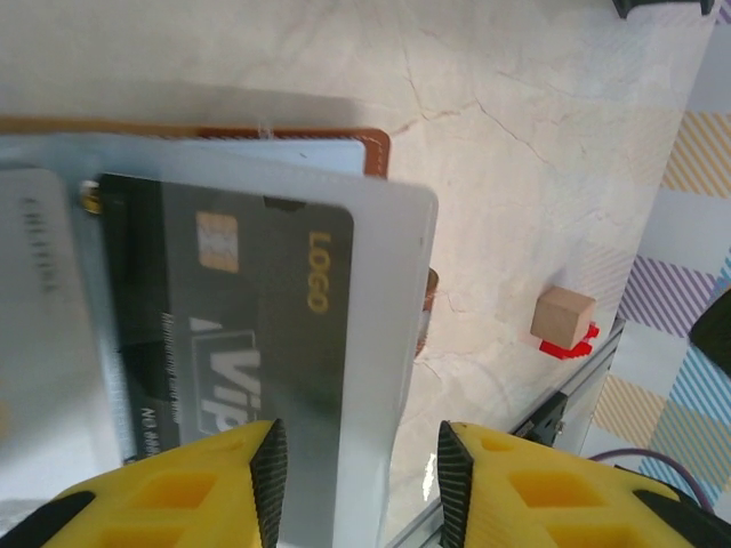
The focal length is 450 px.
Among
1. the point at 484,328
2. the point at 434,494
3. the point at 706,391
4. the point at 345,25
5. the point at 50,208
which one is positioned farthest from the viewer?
the point at 706,391

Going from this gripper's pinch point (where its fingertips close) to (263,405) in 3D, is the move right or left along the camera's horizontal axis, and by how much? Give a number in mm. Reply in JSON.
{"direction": "left", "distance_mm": 22}

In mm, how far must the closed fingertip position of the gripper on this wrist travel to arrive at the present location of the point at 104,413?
58

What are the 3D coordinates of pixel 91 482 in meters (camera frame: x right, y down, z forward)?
(-0.039, 0.030, 0.065)

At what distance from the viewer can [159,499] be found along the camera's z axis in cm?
6.7

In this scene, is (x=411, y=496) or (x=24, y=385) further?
(x=411, y=496)

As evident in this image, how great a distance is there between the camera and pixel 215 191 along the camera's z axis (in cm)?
8.5

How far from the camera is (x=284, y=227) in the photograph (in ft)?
0.27

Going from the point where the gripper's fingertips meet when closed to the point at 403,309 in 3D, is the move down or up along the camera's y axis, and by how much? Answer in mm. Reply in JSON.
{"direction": "up", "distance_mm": 29}

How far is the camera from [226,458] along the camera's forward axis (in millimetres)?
72

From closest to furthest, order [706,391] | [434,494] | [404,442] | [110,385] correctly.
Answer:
[110,385]
[404,442]
[434,494]
[706,391]

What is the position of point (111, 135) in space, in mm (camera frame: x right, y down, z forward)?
(-49, -28, 88)

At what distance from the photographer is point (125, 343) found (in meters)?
0.10

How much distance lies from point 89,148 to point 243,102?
0.04 meters

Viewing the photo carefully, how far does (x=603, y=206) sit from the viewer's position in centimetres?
35.5

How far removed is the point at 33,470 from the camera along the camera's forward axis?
91 millimetres

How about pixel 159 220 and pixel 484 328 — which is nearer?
pixel 159 220

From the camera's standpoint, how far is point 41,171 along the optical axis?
0.251ft

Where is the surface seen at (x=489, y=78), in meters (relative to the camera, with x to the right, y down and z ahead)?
(0.054, -0.081, 0.183)

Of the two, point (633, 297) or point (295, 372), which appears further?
point (633, 297)

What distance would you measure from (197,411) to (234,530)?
52 mm

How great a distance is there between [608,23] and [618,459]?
0.60 m

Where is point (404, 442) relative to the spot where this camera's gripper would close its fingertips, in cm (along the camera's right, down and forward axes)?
(2.4, 5.4, 14.6)

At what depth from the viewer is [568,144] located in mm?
264

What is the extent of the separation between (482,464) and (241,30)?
105mm

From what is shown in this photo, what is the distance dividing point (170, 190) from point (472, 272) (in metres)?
0.17
